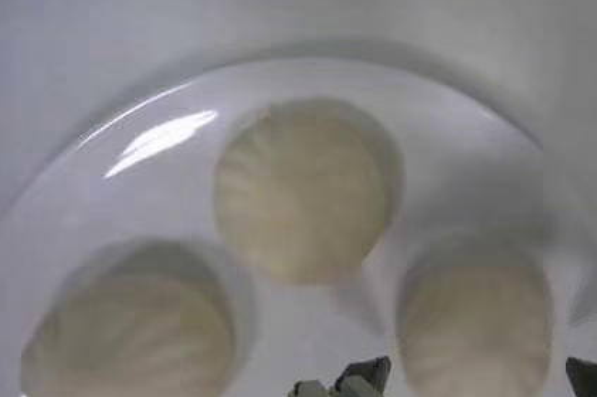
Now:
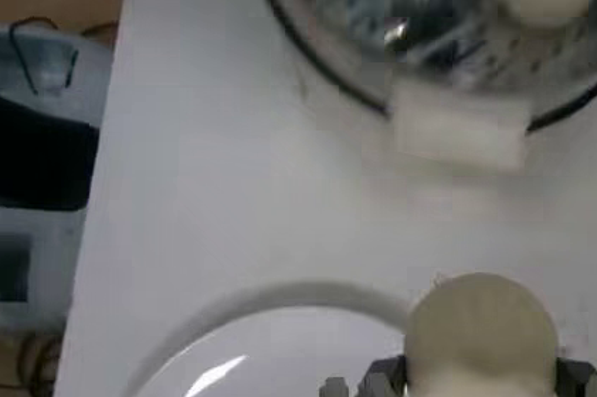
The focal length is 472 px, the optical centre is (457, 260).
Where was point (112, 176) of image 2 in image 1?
out of view
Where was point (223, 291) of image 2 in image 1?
[183, 50]
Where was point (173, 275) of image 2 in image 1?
[92, 16]
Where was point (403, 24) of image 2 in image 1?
out of view
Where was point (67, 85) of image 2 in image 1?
out of view
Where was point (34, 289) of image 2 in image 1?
out of view
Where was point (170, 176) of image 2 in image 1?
out of view
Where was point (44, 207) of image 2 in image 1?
out of view
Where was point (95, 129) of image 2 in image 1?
out of view
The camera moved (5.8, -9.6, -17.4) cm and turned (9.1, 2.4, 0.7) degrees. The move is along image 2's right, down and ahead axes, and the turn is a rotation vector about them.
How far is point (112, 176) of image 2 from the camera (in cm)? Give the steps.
In image 1: out of view, so can't triangulate
Depth by eye ≈ 41.9 cm
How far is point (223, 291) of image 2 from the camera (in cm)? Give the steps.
In image 1: (183, 50)
Lens distortion: small
Without the rotation = (183, 50) rotated by (-9.1, -2.4, -0.7) degrees = (170, 134)
Parallax in y = 134 - 291 = -157 px
Pixels from centre = 134 - 260 = -126 px
Depth = (focal length · move down - pixels from centre · move ahead) / parallax = (472 · (-9.6) - (-126) · (-17.4)) / (-157) = (-4531.2 - 2192.4) / (-157) = -6723.6 / (-157) = 42.8 cm
